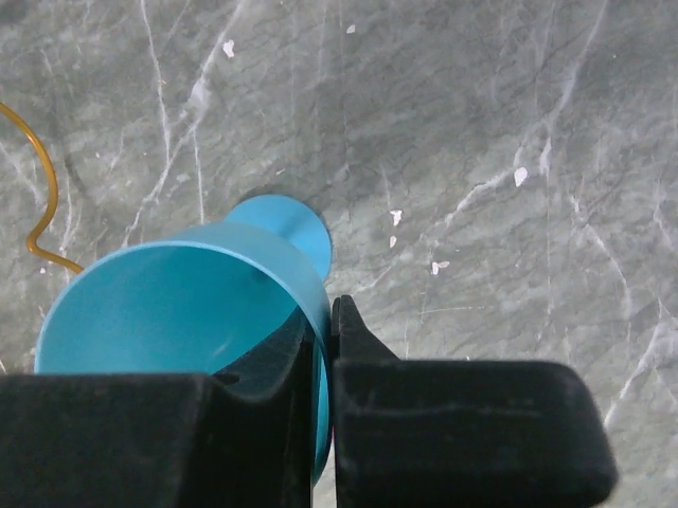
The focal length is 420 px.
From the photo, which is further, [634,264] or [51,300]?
[51,300]

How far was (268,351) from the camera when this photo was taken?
0.100m

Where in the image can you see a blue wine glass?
(170, 307)

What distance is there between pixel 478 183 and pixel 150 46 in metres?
0.223

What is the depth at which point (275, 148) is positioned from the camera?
0.264 meters

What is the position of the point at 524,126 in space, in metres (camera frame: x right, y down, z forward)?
(0.105, -0.073, 0.244)

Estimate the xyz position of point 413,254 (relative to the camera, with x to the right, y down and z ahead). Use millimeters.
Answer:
(42, 2, 265)

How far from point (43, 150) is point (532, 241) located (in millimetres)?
322

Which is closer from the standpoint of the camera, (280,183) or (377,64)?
(377,64)

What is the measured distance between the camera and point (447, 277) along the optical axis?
0.871ft

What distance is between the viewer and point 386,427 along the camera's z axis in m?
0.037

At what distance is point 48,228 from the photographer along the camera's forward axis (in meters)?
0.294

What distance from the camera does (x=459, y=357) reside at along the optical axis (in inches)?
10.78

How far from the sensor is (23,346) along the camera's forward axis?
0.315 m

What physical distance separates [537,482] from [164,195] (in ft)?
0.940

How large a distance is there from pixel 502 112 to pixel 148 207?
235 mm

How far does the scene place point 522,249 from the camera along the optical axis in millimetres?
257

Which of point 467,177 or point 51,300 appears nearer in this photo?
point 467,177
